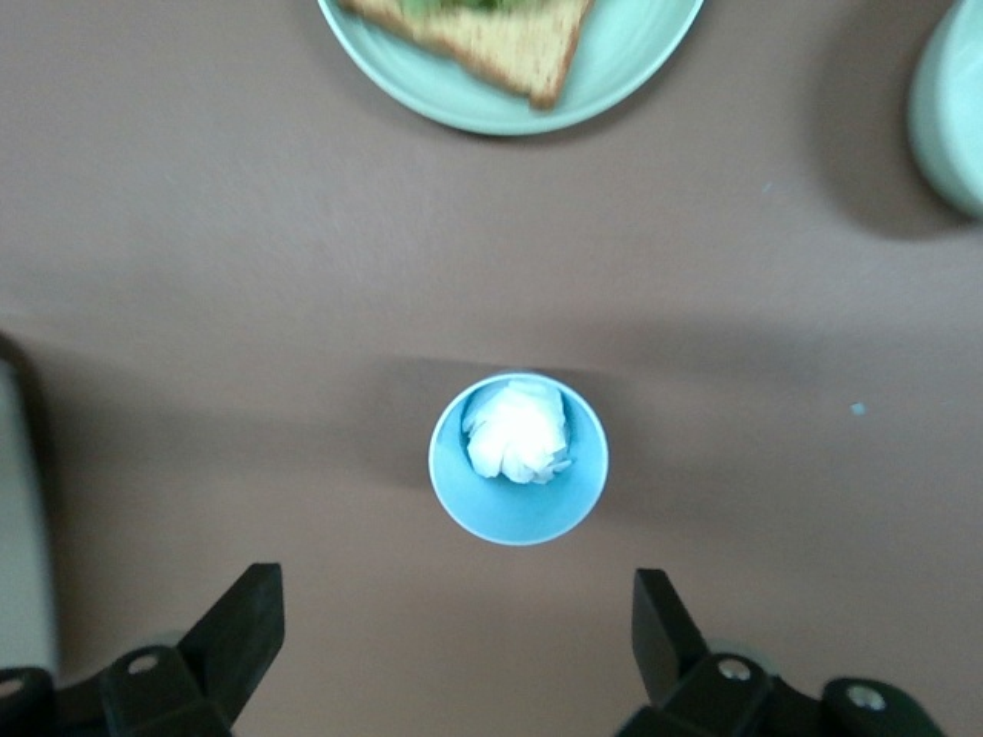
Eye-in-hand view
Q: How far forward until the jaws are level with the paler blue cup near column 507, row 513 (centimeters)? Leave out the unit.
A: 12.5
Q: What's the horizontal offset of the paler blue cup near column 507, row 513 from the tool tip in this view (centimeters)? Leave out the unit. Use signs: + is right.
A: 1.6
